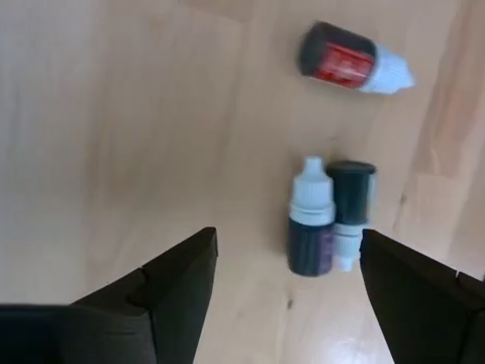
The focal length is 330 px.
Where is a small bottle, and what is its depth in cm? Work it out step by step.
Pixel: (310, 244)
Endpoints: (309, 276), (313, 157)
Apparent span = sqrt((313 - 309)^2 + (276 - 157)^2) = 119 px
Physical span ≈ 5.0 cm
Distance = focal length * physical span / apparent span = 330 * 5.0 / 119 = 13.9 cm
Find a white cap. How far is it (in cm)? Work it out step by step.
Pixel: (391, 79)
Endpoints: (383, 93), (398, 56)
Apparent span = sqrt((398 - 383)^2 + (93 - 56)^2) = 40 px
Physical span ≈ 1.4 cm
Distance = focal length * physical span / apparent span = 330 * 1.4 / 40 = 11.5 cm
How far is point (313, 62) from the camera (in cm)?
11.5
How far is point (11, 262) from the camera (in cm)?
11.0
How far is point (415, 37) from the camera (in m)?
0.144
